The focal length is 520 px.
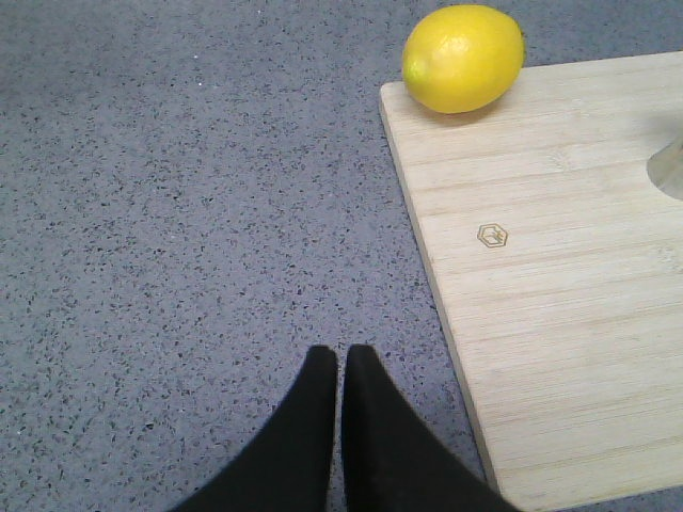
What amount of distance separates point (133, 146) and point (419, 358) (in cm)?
24.2

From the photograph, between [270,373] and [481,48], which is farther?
[481,48]

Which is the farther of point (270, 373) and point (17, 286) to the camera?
point (17, 286)

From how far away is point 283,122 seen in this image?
38.4 cm

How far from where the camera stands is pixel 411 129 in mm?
353

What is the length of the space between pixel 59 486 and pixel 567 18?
0.488 metres

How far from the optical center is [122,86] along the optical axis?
0.403 m

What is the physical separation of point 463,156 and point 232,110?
0.172 meters

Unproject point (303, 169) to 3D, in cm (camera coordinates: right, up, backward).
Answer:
(-2.6, 4.5, -35.9)

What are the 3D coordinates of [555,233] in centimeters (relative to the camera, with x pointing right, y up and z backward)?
(12.5, 0.1, -30.9)

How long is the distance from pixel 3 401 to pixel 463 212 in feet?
0.886

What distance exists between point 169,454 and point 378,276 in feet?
0.476

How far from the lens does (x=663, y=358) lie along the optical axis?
268 millimetres

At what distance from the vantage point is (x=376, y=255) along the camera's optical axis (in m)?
0.322

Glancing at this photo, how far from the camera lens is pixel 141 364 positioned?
284mm

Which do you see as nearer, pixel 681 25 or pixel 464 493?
pixel 464 493

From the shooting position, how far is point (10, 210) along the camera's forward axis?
13.34 inches

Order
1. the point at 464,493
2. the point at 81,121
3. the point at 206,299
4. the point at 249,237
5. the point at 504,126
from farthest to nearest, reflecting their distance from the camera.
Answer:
the point at 81,121, the point at 504,126, the point at 249,237, the point at 206,299, the point at 464,493

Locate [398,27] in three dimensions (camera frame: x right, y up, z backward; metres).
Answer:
(0.047, 0.174, -0.444)

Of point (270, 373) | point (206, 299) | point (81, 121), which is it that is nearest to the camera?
point (270, 373)

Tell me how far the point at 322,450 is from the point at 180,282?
25.3 centimetres

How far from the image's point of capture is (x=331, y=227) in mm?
333

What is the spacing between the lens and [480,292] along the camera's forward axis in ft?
0.944
